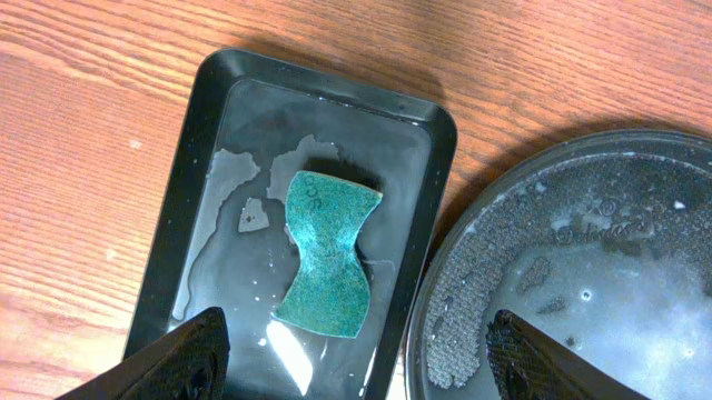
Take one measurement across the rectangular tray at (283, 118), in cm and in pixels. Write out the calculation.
Actual span ~ 19.3 cm
Edge pixels: (163, 205), (420, 275)
Apparent span = sqrt((420 - 163)**2 + (275 - 205)**2) = 266 px
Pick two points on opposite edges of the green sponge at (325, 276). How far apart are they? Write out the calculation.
Actual span ~ 11.5 cm
Edge pixels: (319, 333), (336, 177)
Apparent span = sqrt((336 - 319)**2 + (333 - 177)**2) = 157 px
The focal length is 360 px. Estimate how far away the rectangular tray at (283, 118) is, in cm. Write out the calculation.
Distance = focal length * actual span / apparent span = 360 * 19.3 / 266 = 26.1 cm
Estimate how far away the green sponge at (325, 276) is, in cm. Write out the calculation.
Distance = focal length * actual span / apparent span = 360 * 11.5 / 157 = 26.4 cm
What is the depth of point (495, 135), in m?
0.296
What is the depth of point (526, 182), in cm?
29.2
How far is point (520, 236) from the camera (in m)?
0.292
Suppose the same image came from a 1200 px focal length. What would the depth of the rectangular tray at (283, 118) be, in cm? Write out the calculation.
Distance = focal length * actual span / apparent span = 1200 * 19.3 / 266 = 87.1 cm
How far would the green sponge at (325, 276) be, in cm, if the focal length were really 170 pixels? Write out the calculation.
Distance = focal length * actual span / apparent span = 170 * 11.5 / 157 = 12.5 cm
